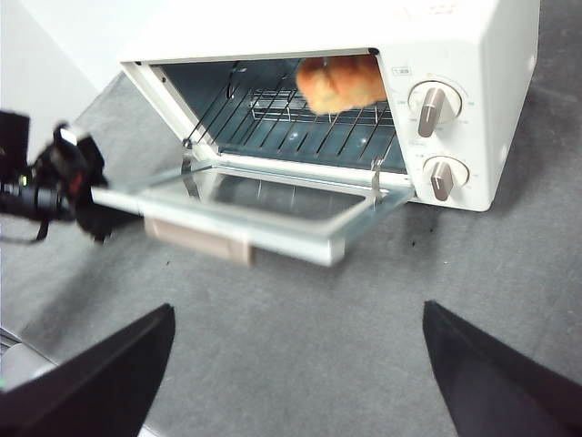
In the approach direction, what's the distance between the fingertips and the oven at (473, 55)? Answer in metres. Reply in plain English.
Roughly 0.161 m ahead of the tips.

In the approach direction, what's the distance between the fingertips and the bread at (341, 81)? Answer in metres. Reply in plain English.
Roughly 0.258 m ahead of the tips.

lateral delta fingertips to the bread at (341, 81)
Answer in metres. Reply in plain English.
Roughly 0.036 m right.

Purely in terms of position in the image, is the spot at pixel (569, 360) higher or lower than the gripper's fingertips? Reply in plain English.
The spot at pixel (569, 360) is lower in the image.

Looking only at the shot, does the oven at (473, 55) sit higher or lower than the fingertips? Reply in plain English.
The oven at (473, 55) is higher in the shot.

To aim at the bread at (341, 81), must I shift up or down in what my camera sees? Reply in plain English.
Camera frame says up.

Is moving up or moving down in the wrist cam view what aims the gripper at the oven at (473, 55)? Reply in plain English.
Up, in the camera frame.

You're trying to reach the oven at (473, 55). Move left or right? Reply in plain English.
Confirmed: right.

